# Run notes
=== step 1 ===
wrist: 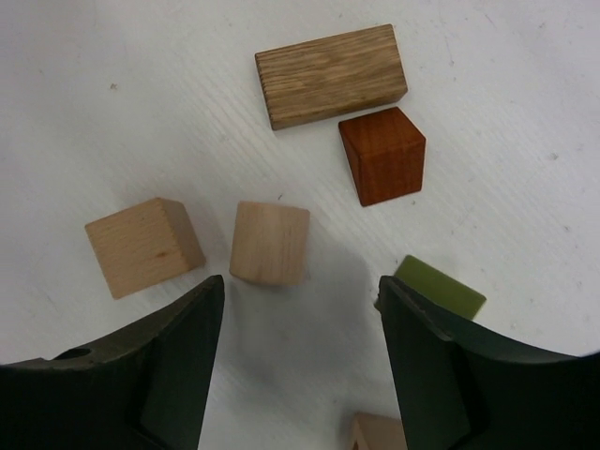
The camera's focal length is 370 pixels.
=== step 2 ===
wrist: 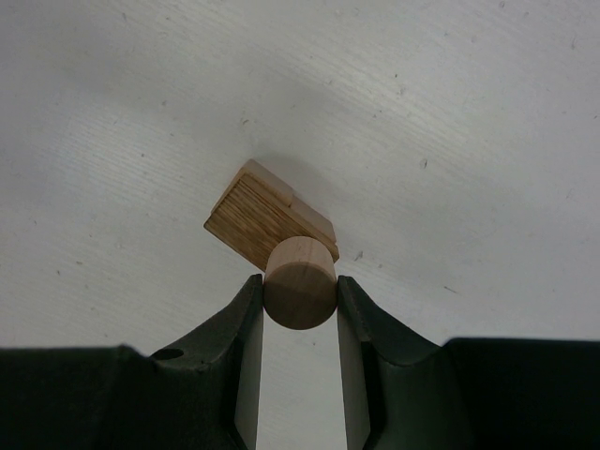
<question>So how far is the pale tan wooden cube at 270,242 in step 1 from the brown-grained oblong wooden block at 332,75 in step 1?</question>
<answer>68 mm.</answer>
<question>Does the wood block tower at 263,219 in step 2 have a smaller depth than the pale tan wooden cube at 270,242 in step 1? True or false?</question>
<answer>False.</answer>
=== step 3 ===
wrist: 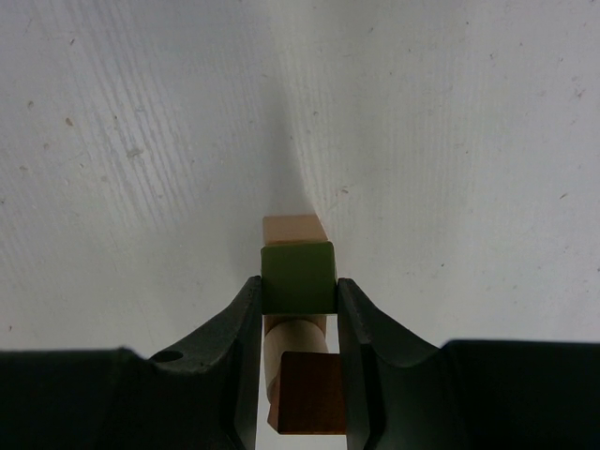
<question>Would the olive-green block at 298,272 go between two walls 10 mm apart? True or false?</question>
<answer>False.</answer>
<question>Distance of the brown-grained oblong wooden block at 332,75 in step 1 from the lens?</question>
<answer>140 mm.</answer>
